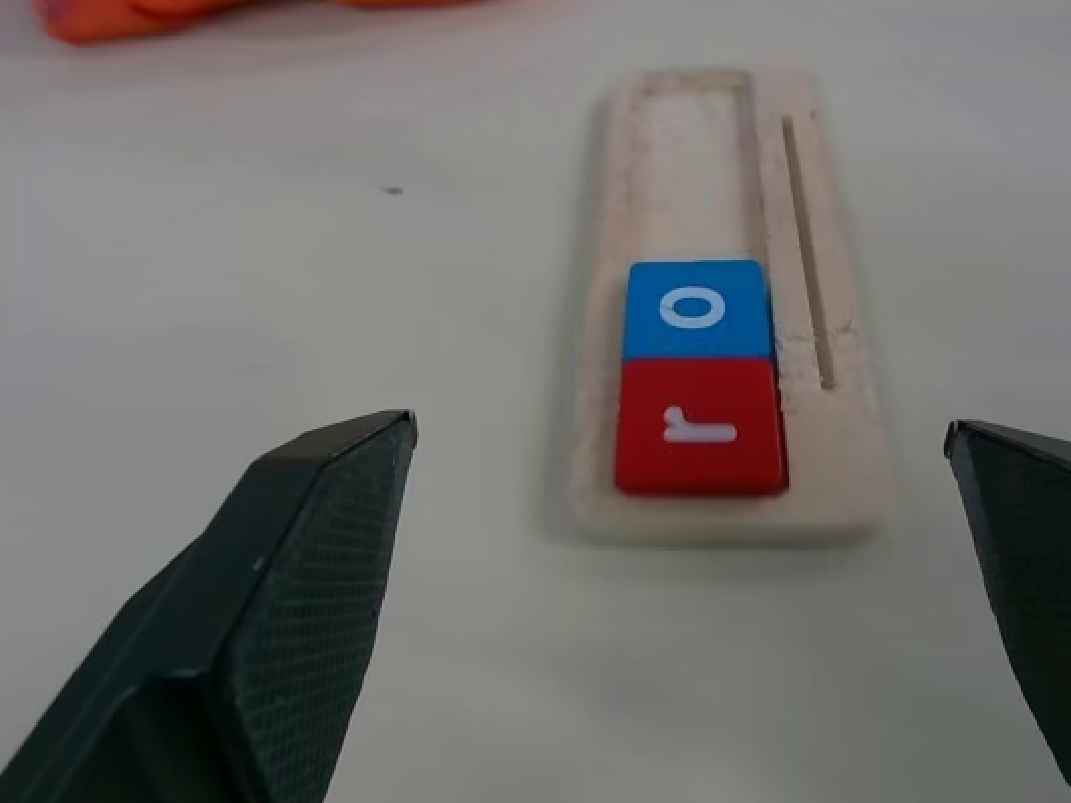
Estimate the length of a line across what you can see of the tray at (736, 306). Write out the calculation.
Actual span ≈ 6.3 cm
Opposite edges: (582, 306), (858, 306)
Span in the image = 858 - 582 = 276 px
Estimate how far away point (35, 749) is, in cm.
5.4
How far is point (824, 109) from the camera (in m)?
0.238
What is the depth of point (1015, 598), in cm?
8.6
